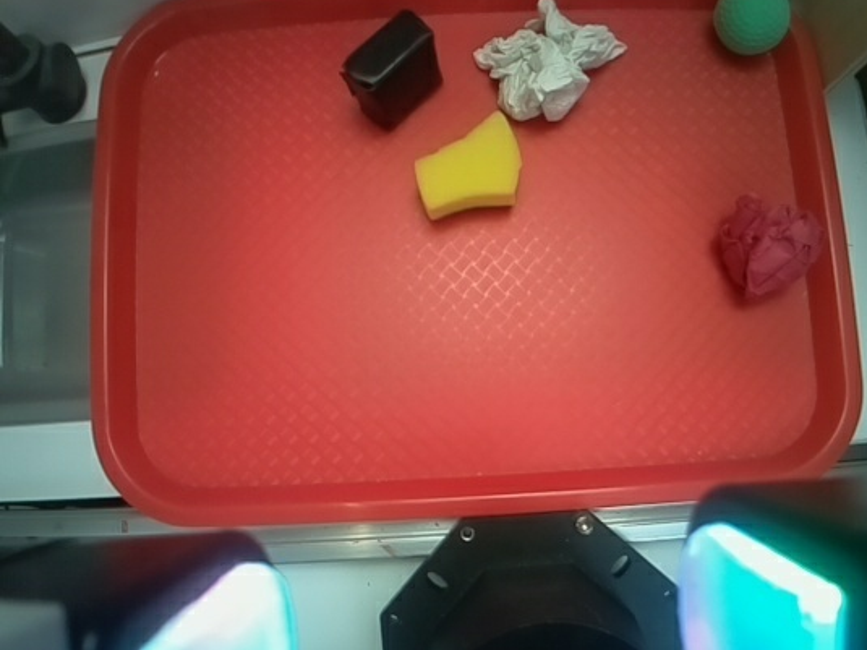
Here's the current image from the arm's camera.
1. Of the yellow sponge wedge located at x=470, y=171 or the green ball located at x=752, y=17, which one would someone be wrong to call the one on the left in this photo?
The green ball
2. If a banner gradually covered the image from the bottom up, which of the crumpled red wad located at x=768, y=247 or the green ball located at x=752, y=17 would be hidden first?
The crumpled red wad
3. Which side edge of the image, right or left, would the red textured plastic tray located at x=243, y=384 reach if pushed sideways along the longest route out?
Right
4. Suppose the yellow sponge wedge located at x=470, y=171 is moved to where the crumpled red wad located at x=768, y=247 now sits. Which way does it go in the image, right or left?
Right
5. Would a gripper nudging the green ball located at x=752, y=17 straight to the image's closest side edge push it right or left?
Right
6. With image rows numbered from the top starting at zero, is the row number of the green ball located at x=752, y=17 smaller than that of the crumpled red wad located at x=768, y=247?
Yes
